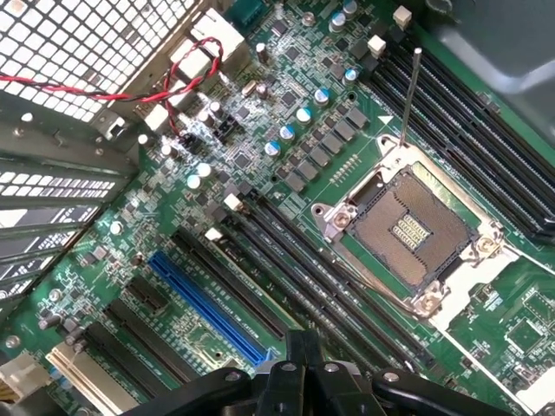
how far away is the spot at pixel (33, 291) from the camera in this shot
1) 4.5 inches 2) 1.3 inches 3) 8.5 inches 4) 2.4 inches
3
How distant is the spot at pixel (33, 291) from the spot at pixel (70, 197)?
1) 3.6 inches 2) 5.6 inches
1
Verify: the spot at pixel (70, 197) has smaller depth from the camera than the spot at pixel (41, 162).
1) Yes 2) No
2
